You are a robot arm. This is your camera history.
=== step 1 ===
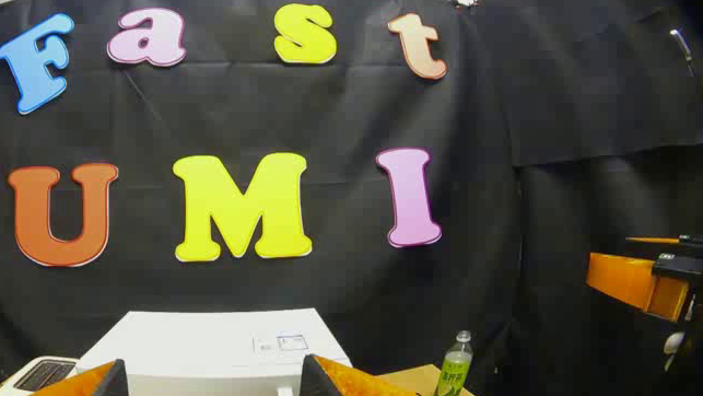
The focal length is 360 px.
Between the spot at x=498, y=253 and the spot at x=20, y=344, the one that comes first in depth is the spot at x=20, y=344.
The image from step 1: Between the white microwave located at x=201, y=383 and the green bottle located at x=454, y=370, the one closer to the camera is the white microwave.
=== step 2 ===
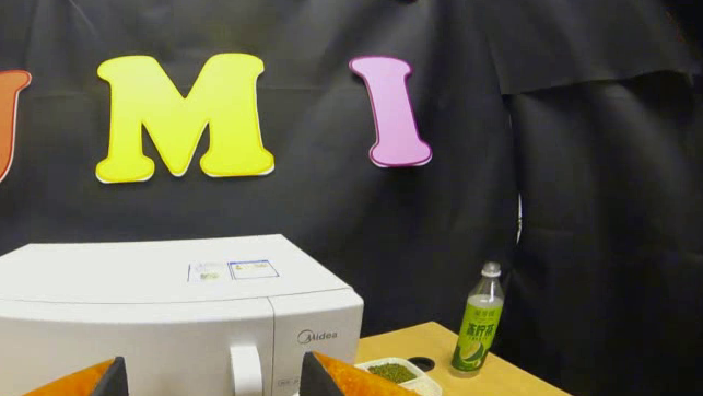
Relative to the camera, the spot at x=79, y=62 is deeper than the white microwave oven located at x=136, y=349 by 29.4 centimetres.
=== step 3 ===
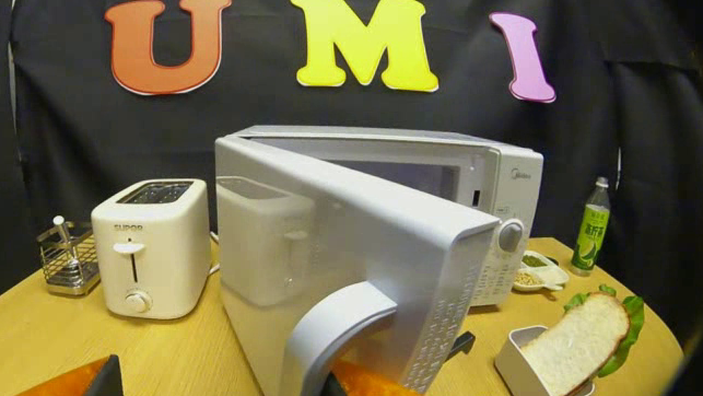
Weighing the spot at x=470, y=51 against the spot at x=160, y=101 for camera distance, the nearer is the spot at x=160, y=101.
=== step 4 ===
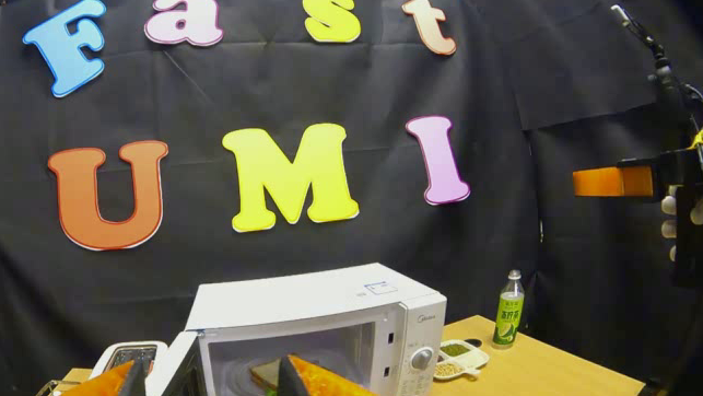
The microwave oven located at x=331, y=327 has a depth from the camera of 47.0 centimetres.
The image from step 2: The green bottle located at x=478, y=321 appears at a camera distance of 46.0 centimetres.
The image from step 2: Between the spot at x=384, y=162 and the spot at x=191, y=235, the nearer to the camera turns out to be the spot at x=191, y=235.
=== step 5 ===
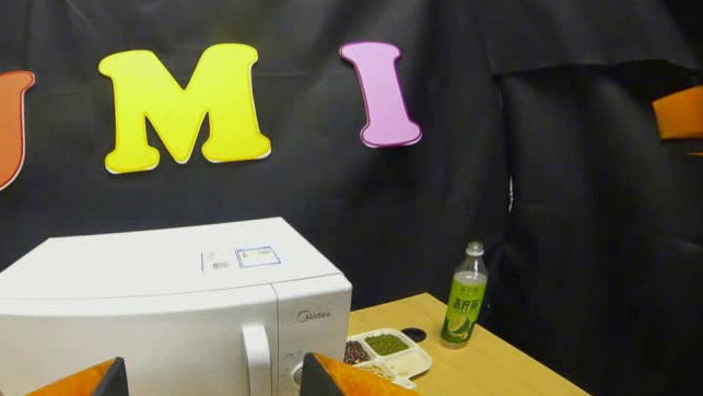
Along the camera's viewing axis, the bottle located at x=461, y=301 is 52.8 centimetres out.
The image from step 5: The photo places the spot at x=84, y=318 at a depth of 20.8 centimetres.
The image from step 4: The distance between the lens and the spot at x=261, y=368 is 55.9 centimetres.
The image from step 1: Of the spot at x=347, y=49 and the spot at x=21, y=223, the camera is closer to the spot at x=21, y=223.
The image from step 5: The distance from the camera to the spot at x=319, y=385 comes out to 11.9 centimetres.
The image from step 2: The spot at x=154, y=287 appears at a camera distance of 24.3 centimetres.
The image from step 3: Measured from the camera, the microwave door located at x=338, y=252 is 15.8 centimetres away.
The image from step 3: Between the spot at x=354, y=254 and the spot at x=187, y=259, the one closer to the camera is the spot at x=354, y=254.
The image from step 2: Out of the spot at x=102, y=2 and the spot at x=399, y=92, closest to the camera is the spot at x=102, y=2.
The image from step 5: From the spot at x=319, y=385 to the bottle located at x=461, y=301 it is 46.4 centimetres.
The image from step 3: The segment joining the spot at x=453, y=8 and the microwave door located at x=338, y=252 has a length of 92.6 centimetres.
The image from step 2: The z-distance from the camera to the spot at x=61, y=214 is 46.1 centimetres.
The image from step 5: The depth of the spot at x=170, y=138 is 60.5 centimetres.
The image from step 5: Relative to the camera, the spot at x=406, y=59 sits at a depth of 83.0 centimetres.
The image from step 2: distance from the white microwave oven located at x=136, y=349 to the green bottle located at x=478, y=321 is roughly 44.1 centimetres
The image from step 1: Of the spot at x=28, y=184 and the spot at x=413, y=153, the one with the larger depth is the spot at x=413, y=153.
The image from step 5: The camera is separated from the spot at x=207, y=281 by 29.6 centimetres.
